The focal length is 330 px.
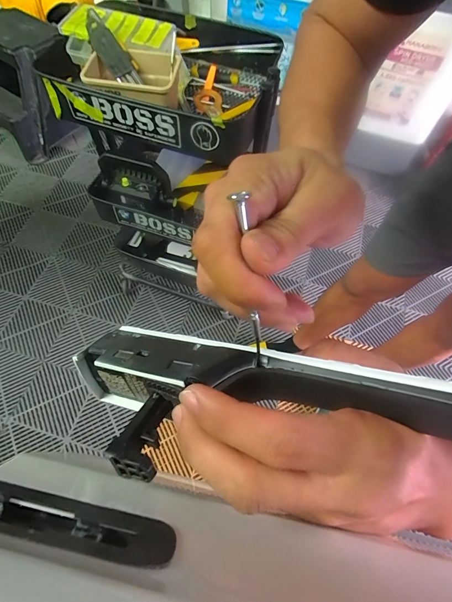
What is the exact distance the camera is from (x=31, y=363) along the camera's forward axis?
1080 millimetres

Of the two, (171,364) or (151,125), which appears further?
(151,125)

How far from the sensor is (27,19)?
1.291 metres

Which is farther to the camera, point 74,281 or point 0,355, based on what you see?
point 74,281

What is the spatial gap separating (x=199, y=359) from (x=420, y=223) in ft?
1.734

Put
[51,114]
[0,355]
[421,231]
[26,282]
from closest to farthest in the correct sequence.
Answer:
1. [421,231]
2. [0,355]
3. [26,282]
4. [51,114]

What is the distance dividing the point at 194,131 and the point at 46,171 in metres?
1.255

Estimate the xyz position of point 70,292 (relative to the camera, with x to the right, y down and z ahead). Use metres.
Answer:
(-0.576, -0.030, 1.213)

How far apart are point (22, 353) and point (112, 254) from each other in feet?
1.559

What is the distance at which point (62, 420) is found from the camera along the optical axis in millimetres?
1009

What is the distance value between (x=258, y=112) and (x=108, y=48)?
27.9 centimetres

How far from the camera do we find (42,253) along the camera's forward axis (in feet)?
4.217

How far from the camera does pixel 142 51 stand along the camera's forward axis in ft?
1.929

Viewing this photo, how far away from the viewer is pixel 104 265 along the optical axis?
4.191ft

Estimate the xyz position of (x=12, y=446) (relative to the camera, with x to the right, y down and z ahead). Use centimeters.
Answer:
(-62.4, 42.5, 95.7)

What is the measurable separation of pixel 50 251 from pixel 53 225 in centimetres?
12.6

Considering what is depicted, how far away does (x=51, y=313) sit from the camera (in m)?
1.170

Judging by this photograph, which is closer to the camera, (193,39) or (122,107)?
(122,107)

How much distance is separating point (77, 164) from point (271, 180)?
1.625 metres

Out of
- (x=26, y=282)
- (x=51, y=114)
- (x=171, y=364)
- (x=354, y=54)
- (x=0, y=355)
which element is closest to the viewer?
(x=171, y=364)

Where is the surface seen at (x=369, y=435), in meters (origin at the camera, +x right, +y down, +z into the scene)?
(0.062, 0.058, 0.141)

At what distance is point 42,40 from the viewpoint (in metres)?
1.276

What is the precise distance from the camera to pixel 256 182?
148 millimetres
